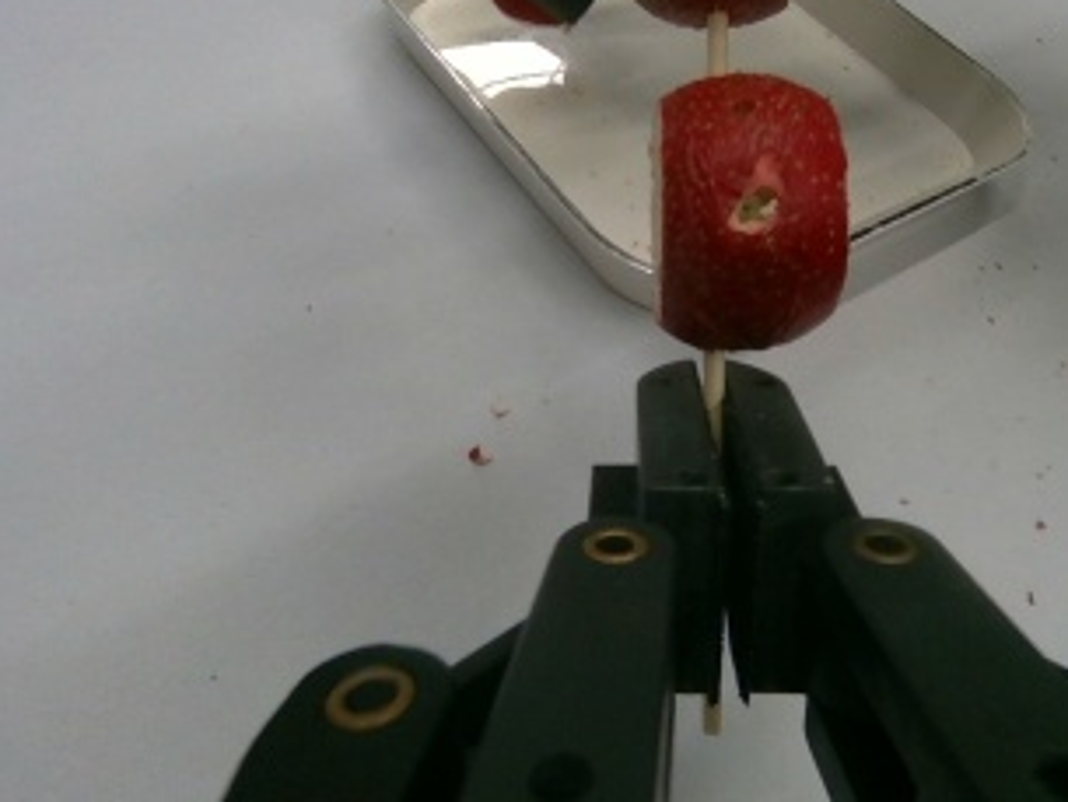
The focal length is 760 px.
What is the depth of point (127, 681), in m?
0.111
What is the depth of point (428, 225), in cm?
17.5
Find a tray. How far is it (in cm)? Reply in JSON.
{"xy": [558, 92], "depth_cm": 20.7}
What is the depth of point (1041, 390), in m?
0.182
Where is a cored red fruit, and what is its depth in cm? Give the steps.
Location: (754, 162)
Edges: (752, 75), (752, 348)
Apparent span = 348 − 75 = 273 px
Actual span ≈ 2.8 cm
Depth = focal length × actual span ÷ apparent span = 760 × 2.8 ÷ 273 = 7.8 cm
